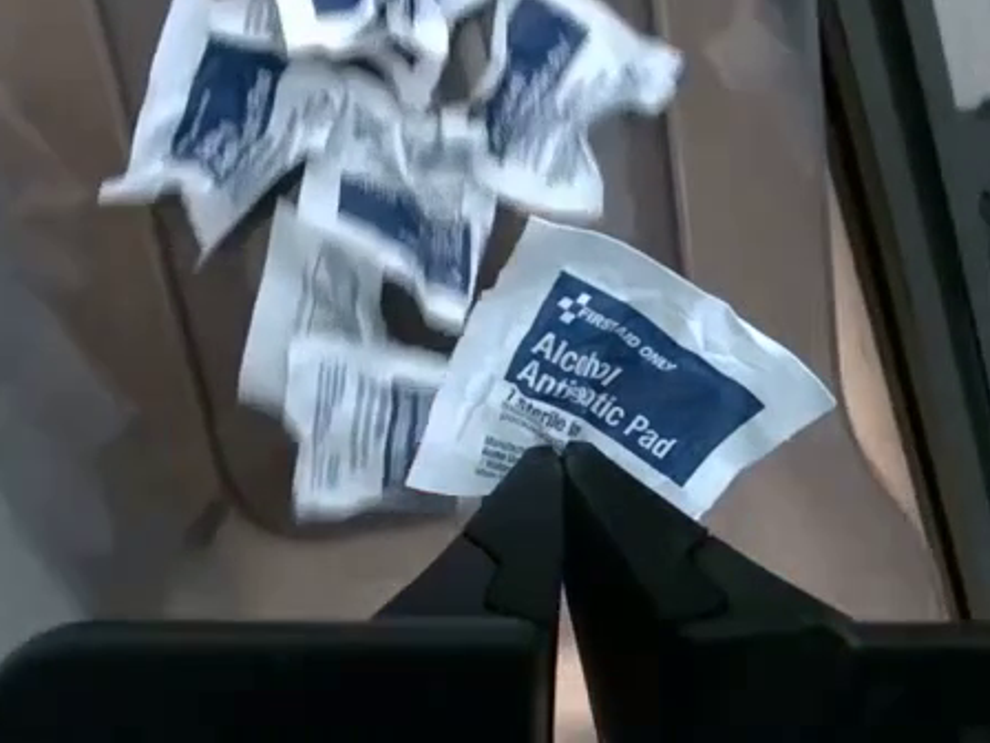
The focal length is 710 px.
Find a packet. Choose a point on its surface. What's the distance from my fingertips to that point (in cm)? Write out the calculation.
Where the fingertips would meet: at (554, 471), depth ≈ 10.9 cm
Packet: at (577, 69), depth ≈ 15.2 cm
Ahead = object depth - fingertip depth = 15.2 - 10.9 = 4.3 cm
Right of the fingertips ≈ 0.9 cm
Down from the fingertips ≈ -7.8 cm
Straight-line distance = sqrt(ahead^2 + right^2 + down^2) = sqrt(4.3^2 + 0.9^2 + (-7.8)^2) = 9.0 cm
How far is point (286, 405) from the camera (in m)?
0.167
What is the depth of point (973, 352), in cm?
16.8
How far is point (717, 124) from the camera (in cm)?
16.5
